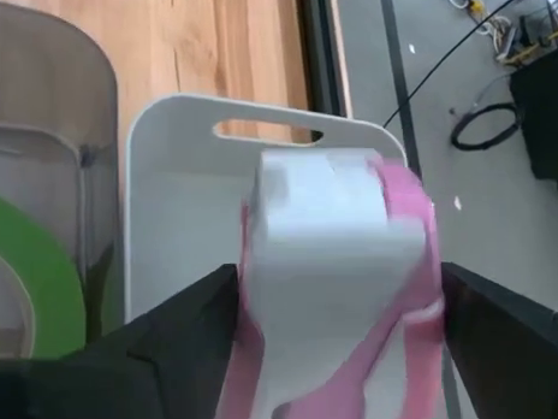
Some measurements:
estimated depth of point [321, 176]: 9cm
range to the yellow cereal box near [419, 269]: yellow cereal box not visible
foreground pick, the white bin near [162, 175] vs point [539, 341]: point [539, 341]
